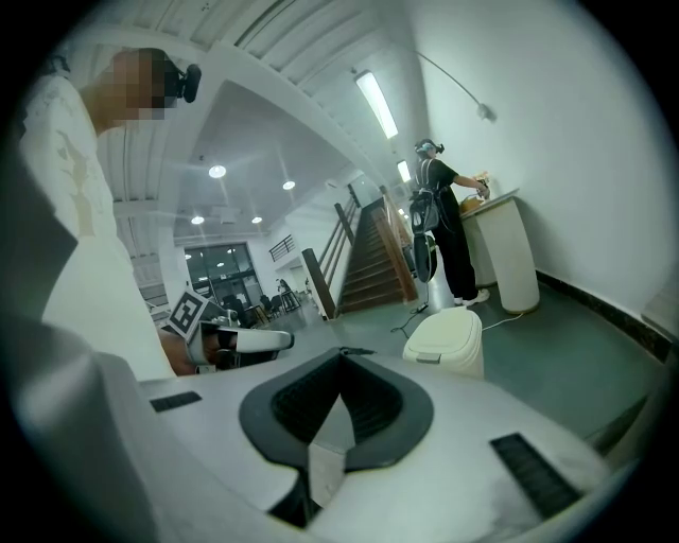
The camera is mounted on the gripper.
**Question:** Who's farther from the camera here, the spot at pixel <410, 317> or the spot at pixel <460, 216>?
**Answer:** I'd go with the spot at pixel <410, 317>.

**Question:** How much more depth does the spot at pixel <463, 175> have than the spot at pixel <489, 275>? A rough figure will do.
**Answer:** It's 0.4 m farther away.

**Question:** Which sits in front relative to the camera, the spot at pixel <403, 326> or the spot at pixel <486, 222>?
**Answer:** I'd say the spot at pixel <486, 222>.

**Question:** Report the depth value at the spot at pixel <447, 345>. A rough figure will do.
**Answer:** The spot at pixel <447, 345> sits about 0.4 m away.

